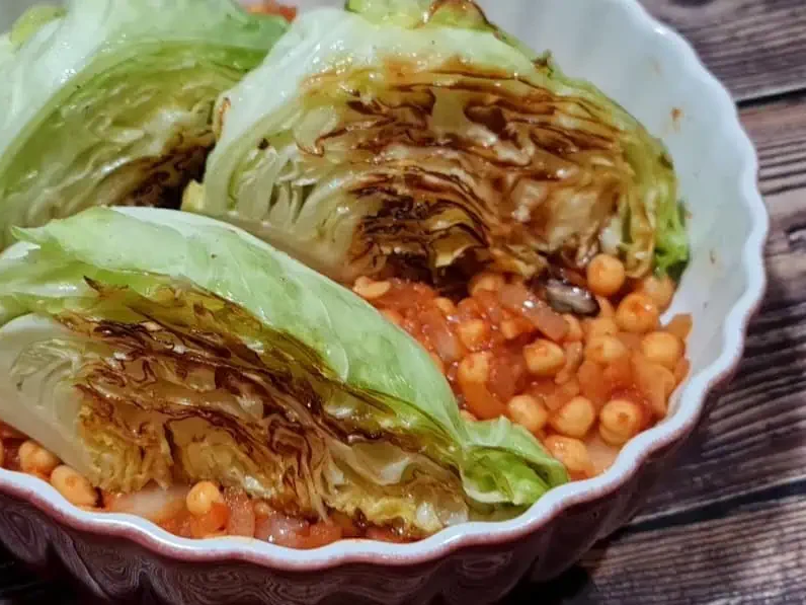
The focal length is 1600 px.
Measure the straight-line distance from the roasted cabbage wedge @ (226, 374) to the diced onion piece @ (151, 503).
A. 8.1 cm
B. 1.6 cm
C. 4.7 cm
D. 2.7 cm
C.
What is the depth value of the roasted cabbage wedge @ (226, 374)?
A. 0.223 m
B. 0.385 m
B.
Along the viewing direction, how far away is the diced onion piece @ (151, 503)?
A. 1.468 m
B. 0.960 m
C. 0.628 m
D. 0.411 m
D.
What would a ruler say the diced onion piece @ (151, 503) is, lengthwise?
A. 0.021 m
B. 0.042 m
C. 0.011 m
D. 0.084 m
A.
